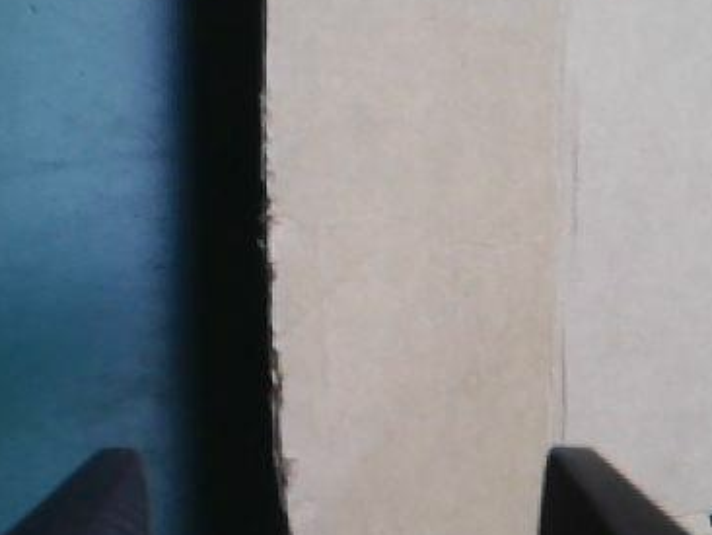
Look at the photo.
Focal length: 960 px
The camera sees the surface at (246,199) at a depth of 0.199 metres.
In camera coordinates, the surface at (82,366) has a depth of 0.185 metres.
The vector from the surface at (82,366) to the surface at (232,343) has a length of 0.031 metres.
